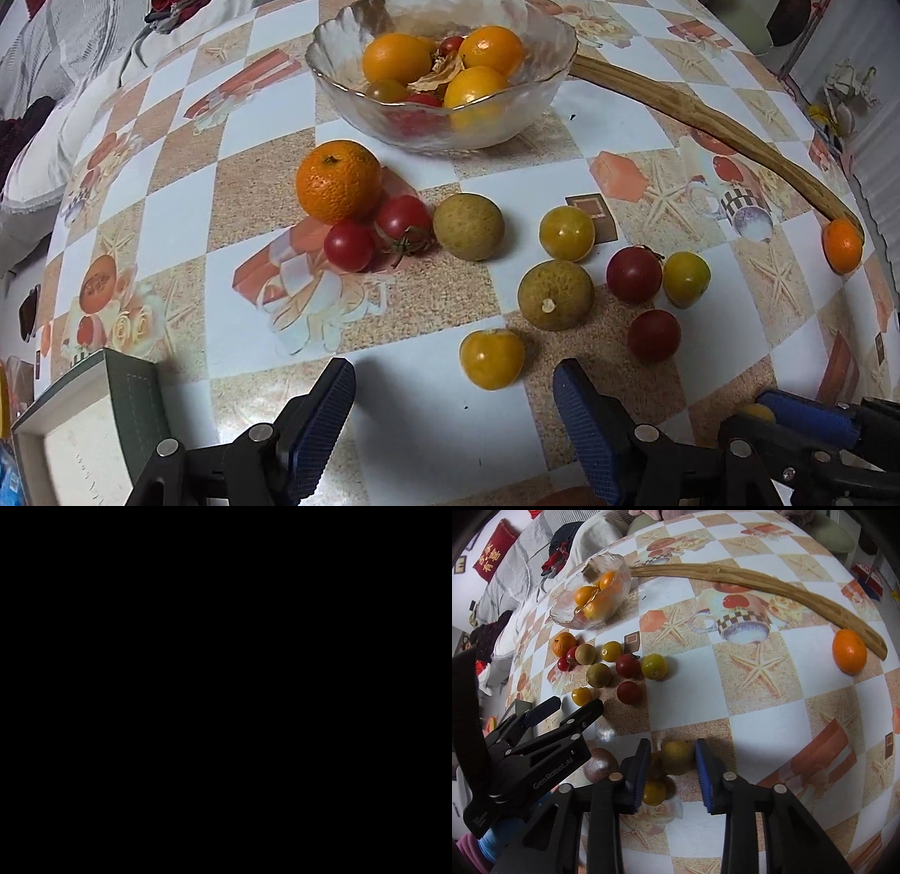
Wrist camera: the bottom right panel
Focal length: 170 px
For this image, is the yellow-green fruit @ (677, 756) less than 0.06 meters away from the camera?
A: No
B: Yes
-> A
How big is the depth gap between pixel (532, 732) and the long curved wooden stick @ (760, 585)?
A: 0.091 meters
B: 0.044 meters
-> A
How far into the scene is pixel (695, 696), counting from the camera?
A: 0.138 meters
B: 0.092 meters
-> A
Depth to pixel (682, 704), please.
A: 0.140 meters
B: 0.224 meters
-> A
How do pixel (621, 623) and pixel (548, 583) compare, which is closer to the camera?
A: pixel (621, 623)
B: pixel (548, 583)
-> A
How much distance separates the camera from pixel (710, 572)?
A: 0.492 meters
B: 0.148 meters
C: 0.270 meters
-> B
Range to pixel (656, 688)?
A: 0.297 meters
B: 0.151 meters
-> B
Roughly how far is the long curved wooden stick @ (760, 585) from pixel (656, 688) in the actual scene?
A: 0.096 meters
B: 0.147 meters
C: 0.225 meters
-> B
